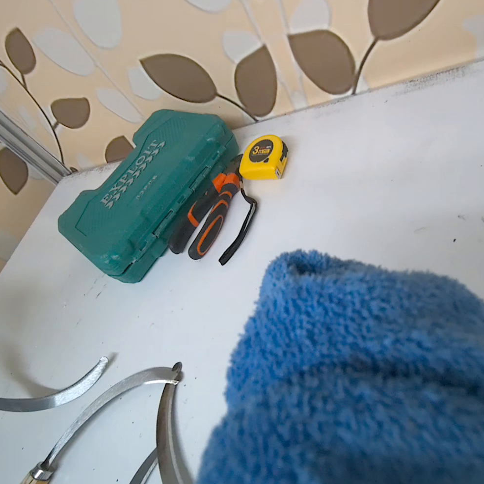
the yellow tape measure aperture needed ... 6 cm
